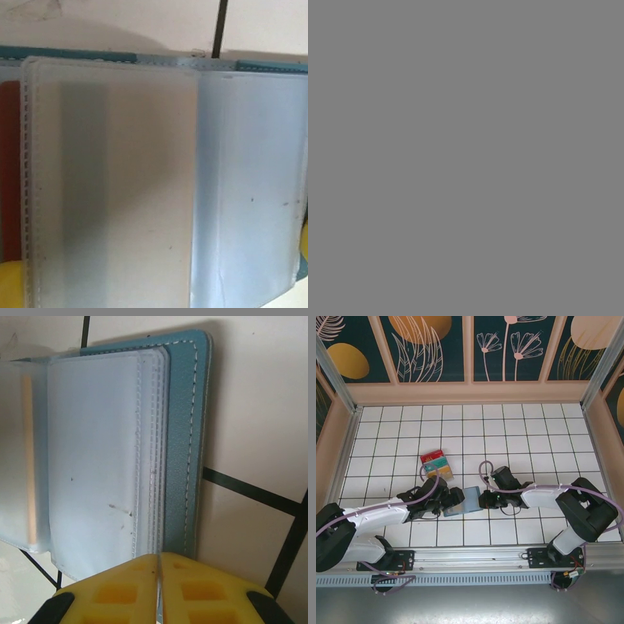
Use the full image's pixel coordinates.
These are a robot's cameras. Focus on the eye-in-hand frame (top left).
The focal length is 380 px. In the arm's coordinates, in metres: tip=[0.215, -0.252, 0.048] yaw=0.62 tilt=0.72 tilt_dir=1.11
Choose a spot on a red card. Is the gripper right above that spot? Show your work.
Red card: at (11, 169)
Going straight down, the gripper lands at: (136, 248)
Error right in the picture ≈ -0.032 m
Error up in the picture ≈ 0.028 m
Picture right, in the arm's axes = (cos(yaw), sin(yaw)) = (cos(0.62), sin(0.62)) = (0.814, 0.581)
Picture up, in the arm's axes = (-sin(yaw), cos(yaw)) = (-0.581, 0.814)
Move = error right × picture right + error up × picture up = -0.032 × (0.814, 0.581) + 0.028 × (-0.581, 0.814) = (-0.042, 0.004) m
Target = tip + move = (0.215, -0.252) + (-0.042, 0.004) = (0.173, -0.248) m
Length of the move = √((-0.042)² + 0.004²) = 0.042 m
Lined up (within 0.02 m)? 0.042 ≥ 0.02, so no
